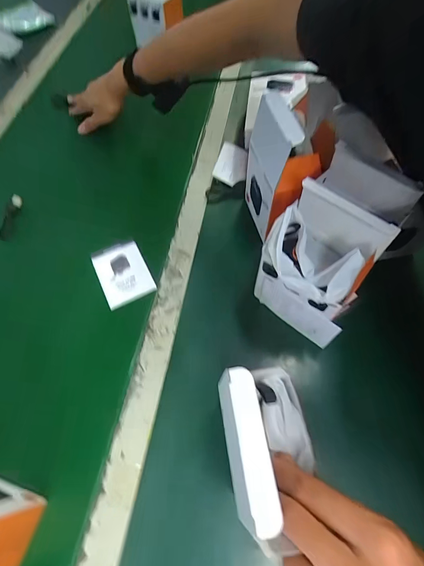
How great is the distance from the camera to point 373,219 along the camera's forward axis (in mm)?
284

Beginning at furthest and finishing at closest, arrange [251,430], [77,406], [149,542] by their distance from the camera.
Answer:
1. [77,406]
2. [149,542]
3. [251,430]

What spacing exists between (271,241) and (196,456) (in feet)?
0.843

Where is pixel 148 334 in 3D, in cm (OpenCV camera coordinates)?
(-8.5, 6.8, 41.3)

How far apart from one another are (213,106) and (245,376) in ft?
1.821

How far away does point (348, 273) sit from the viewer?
29.6cm

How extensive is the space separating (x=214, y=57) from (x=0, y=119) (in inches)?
16.76

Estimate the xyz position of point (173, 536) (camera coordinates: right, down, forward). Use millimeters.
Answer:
(-39, 261, 321)

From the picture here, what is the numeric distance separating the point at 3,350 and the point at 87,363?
13.4 cm

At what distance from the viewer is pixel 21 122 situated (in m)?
0.651

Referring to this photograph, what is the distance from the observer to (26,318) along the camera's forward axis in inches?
20.33

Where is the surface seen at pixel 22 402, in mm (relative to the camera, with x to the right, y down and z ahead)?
(-318, 201, 523)

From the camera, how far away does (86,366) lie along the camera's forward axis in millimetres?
551

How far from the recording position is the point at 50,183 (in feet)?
2.596

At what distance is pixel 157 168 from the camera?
0.706 m

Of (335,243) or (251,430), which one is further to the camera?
(335,243)

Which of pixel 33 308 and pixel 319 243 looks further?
pixel 33 308

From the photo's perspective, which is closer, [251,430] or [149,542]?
[251,430]

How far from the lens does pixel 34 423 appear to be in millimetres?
522

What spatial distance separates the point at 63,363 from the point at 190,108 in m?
0.513

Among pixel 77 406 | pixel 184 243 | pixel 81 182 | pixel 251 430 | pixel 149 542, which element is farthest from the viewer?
pixel 81 182

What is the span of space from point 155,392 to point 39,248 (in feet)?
0.934

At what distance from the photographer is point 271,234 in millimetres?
321
